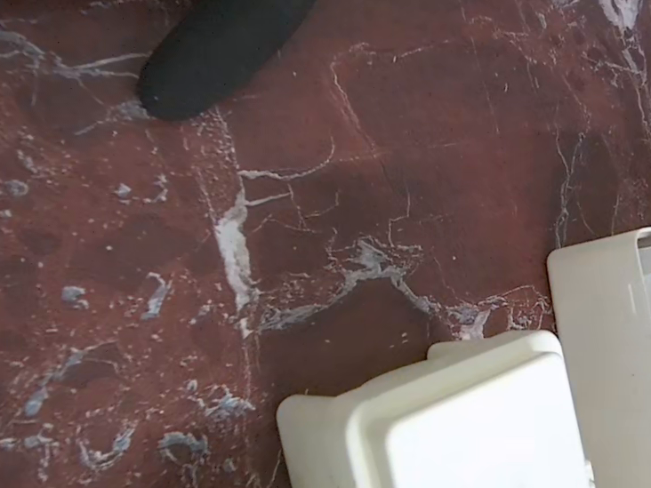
Query: How far back from the lens is the spot at <186, 276>, in cm? Answer in JSON.
Result: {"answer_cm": 24.2}
Query: The spot at <646, 407> to the spot at <282, 388>, how far, in cm? Answer in JSON.
Result: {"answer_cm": 17.1}
Query: how far away is the spot at <554, 229> from the camera in this shot
(in cm) Answer in JSON.
Result: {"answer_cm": 32.1}
Query: Please report the distance between the lens and the spot at <454, 216>. (in cm) Answer in JSON.
Result: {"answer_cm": 29.4}
Query: What's the camera depth reading for the spot at <400, 207>, in cm? Answer in JSON.
Result: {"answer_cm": 28.3}
